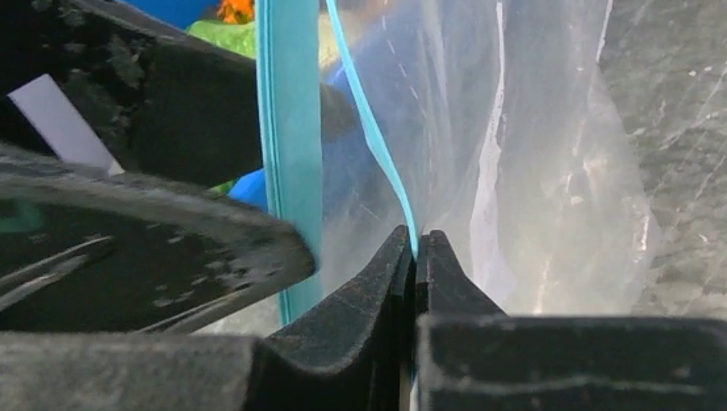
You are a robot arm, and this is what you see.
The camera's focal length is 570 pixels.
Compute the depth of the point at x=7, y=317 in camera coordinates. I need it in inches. about 4.7 in
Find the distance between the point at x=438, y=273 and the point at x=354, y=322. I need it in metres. about 0.026 m
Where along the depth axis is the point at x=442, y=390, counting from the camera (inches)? about 1.2 in
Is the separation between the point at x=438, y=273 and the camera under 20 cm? yep
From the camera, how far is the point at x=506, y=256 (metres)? about 0.388 m
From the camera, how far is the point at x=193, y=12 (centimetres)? about 57.5 cm
